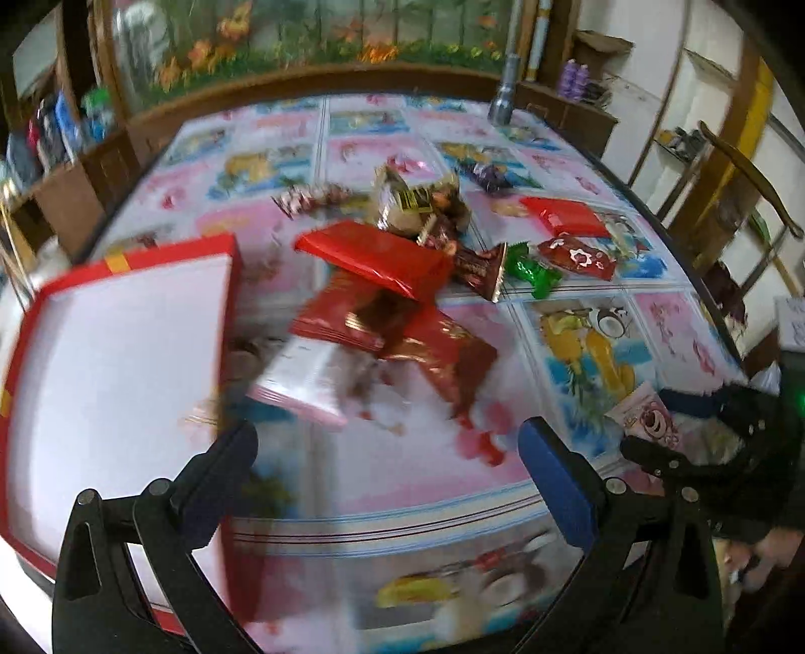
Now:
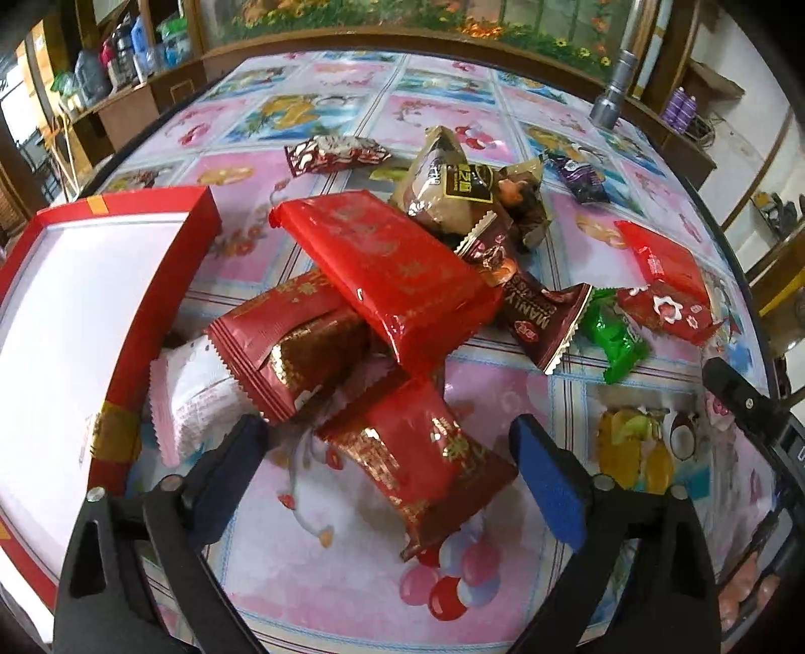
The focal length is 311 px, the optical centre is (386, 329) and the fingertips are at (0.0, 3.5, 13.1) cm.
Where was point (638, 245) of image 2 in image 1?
[540, 211]
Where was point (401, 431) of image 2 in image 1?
[428, 333]
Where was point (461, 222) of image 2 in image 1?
[415, 226]
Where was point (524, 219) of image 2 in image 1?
[454, 215]
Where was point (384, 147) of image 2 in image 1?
[344, 187]
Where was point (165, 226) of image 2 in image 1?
[205, 267]
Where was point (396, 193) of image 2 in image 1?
[367, 217]
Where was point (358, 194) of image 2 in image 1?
[348, 222]
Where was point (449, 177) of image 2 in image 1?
[402, 199]
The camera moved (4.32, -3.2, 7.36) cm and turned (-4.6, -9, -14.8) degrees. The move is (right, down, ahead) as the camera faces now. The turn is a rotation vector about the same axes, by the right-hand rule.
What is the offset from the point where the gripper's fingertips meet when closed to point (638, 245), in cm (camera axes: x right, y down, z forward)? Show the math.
Same point in image 1: (540, 211)
Lens distortion: too large to triangulate
Depth: about 16.8 cm
Right of the camera: about 18.8 cm
Down from the camera: about -6.2 cm
Offset = (right, down, depth) - fingertips = (18.8, -6.2, 16.8) - (0.0, 3.5, 13.1) = (18.8, -9.7, 3.7) cm
If I closed now, would that point be between the fingertips? no
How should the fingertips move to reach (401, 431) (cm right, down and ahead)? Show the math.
Same point in image 1: (428, 333)
Lens distortion: small
Without the rotation = (428, 333) rotated by (4.6, 9, 14.8) degrees = (480, 325)
Disparity in y = 325 - 431 = -106 px
Pixels from centre = 325 - 329 = -4 px
Depth = (focal length * move down - pixels from centre * move ahead) / disparity = (311 * (-3.2) - (-4) * 7.36) / (-106) = (-995.2 - (-29.44)) / (-106) = -965.76 / (-106) = 9.1 cm
Right of the camera = (x - centre x) * depth / focal length = (401 - 386) * 9.1 / 311 = 0.4 cm
Down from the camera = (y - centre y) * depth / focal length = (431 - 329) * 9.1 / 311 = 3.0 cm
Offset = (right, down, depth) - fingertips = (0.4, 3.0, 9.1) - (0.0, 3.5, 13.1) = (0.4, -0.5, -4.0) cm
If I closed now, would that point be between the fingertips? maybe
